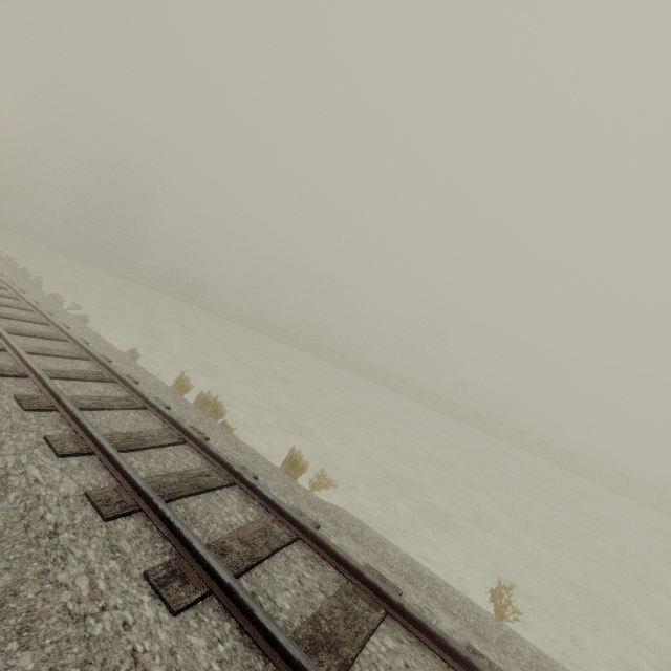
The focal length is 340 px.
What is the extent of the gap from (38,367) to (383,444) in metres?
13.2

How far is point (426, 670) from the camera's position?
3.48 metres

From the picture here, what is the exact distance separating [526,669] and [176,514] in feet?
15.8

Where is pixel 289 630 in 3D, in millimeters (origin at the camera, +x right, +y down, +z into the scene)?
(-453, 2929, 3330)

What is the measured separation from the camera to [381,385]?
112 ft

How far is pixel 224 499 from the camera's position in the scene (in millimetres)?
4988

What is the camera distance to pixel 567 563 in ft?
34.6

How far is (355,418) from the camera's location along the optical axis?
1862cm

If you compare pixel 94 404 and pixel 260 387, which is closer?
pixel 94 404

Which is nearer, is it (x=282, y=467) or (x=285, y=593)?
(x=285, y=593)

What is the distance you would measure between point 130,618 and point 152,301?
3435 centimetres

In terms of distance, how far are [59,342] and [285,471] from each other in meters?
6.96

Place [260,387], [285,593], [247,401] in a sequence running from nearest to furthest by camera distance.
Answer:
[285,593] → [247,401] → [260,387]

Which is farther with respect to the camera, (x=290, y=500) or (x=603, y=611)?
(x=603, y=611)

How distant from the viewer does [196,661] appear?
2.76 metres

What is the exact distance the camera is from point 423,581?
512 cm

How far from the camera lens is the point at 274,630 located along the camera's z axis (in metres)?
3.01

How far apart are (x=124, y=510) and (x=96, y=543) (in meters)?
0.50

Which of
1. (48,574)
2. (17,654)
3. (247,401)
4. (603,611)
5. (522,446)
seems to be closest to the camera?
(17,654)

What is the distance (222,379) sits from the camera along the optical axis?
16.4m
